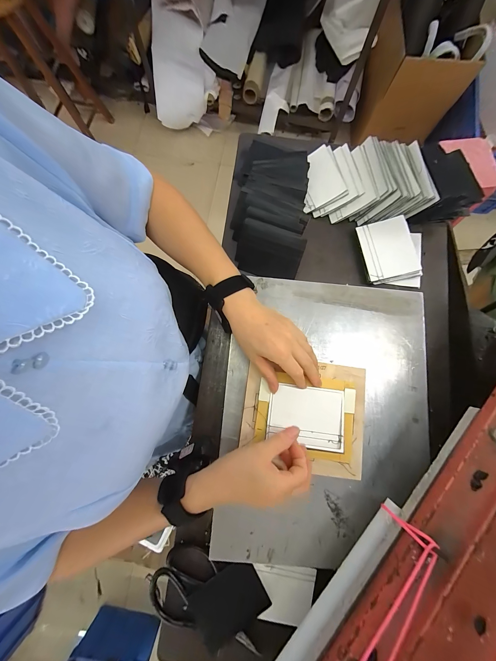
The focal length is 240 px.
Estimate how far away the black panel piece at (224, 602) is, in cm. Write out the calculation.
Edge pixels: (195, 627), (261, 581)
Physical span ≈ 11.5 cm
Apparent span = √((261 − 195)² + (627 − 581)²) = 80 px
Depth = focal length × physical span / apparent span = 240 × 11.5 / 80 = 34.5 cm
